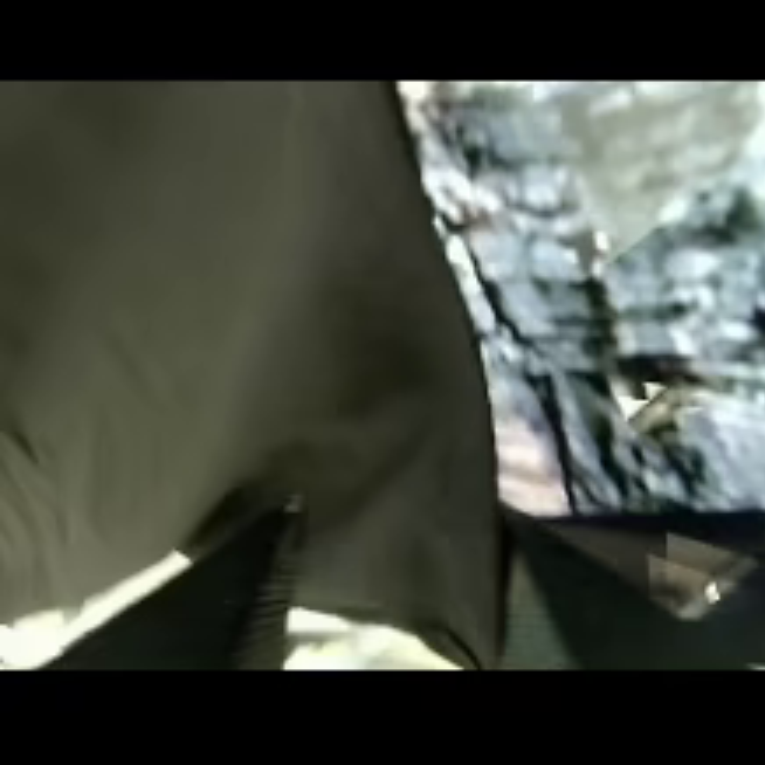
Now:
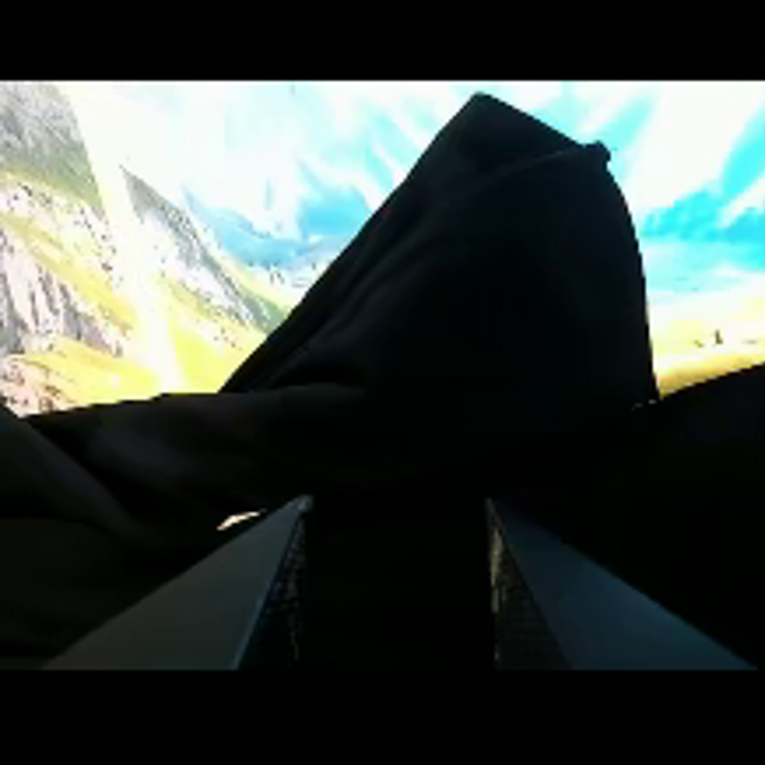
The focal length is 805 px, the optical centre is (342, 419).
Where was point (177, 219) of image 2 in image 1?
out of view
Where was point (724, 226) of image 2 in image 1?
out of view
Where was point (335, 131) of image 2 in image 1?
out of view
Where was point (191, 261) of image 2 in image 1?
out of view
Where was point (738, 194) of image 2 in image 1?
out of view
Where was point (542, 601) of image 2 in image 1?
on the gripper
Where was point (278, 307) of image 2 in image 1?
out of view
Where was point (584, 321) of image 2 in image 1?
out of view
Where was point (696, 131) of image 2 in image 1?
out of view
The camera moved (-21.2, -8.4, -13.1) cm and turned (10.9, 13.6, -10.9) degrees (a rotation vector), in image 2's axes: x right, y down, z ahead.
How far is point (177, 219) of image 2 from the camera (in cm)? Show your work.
Match in image 1: out of view, so can't triangulate
Depth by eye ≈ 46.1 cm
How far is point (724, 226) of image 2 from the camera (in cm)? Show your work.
Match in image 1: out of view, so can't triangulate
Depth by eye ≈ 30.5 cm
